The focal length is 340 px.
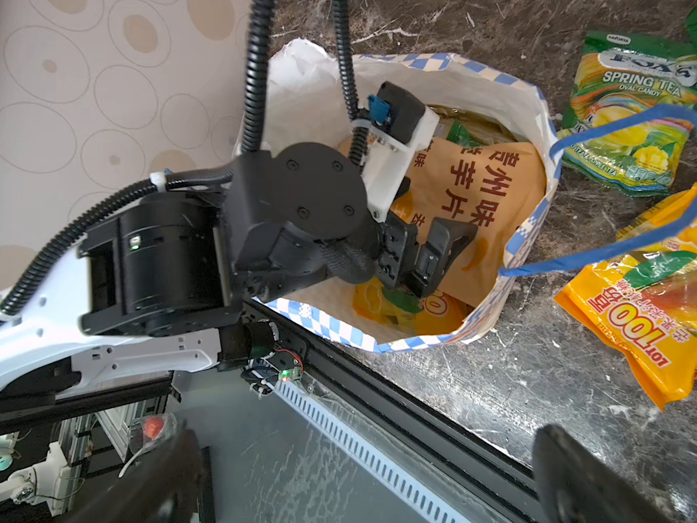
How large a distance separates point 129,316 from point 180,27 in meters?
0.712

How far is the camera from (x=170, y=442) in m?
0.088

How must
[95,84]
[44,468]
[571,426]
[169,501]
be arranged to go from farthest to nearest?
[44,468]
[95,84]
[571,426]
[169,501]

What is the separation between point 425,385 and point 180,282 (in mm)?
387

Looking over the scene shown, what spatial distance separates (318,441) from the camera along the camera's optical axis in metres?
0.596

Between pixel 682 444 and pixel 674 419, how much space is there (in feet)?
0.071

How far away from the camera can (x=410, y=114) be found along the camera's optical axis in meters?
0.246

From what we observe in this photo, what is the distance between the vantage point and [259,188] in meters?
0.168

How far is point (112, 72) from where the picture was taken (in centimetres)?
63.8

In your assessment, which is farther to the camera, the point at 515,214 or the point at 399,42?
the point at 399,42

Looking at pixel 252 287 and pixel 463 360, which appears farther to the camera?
pixel 463 360

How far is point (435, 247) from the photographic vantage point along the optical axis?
276mm

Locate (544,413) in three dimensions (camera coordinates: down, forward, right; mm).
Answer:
(167, 399, 232)

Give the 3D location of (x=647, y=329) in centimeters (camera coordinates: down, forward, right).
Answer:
(6.0, 31.2, 28.4)

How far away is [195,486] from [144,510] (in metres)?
0.023

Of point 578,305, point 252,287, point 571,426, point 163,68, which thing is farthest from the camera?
point 163,68

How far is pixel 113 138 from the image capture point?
670mm

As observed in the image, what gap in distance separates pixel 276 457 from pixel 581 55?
750 mm

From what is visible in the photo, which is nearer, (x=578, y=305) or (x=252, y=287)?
(x=252, y=287)

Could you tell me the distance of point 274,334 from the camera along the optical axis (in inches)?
26.11

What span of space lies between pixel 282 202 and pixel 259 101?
4.4 centimetres

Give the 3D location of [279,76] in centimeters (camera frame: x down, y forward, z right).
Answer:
(-16.5, 32.7, -6.5)

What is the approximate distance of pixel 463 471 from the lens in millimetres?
455
